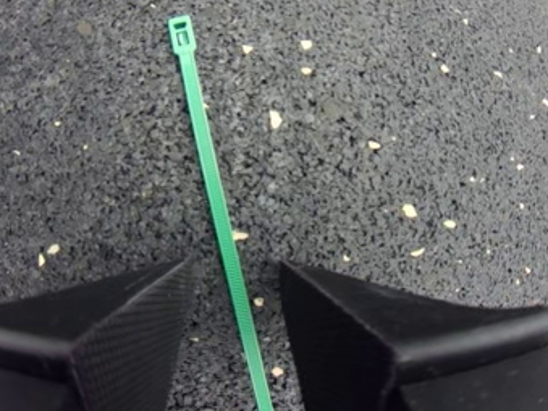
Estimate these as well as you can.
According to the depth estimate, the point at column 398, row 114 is 0.132 meters from the camera.
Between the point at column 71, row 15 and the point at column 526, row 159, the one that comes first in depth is the point at column 71, row 15.
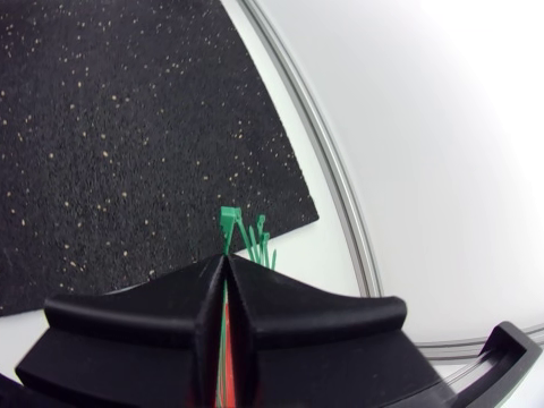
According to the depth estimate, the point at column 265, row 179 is 0.418 meters from the camera.
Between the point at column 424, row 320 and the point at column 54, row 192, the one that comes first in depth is the point at column 54, row 192.
